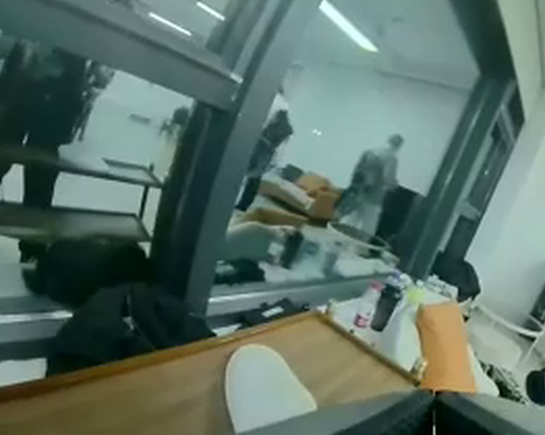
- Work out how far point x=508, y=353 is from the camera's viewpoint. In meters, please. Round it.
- roughly 1.69 meters
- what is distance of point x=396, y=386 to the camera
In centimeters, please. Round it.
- roughly 49 centimeters
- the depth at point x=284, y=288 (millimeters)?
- roughly 1302 millimeters
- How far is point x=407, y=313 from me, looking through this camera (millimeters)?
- roughly 1062 millimeters
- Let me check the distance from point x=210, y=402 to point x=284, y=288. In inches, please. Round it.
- roughly 36 inches
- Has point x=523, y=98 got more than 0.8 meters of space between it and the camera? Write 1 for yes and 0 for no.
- 1
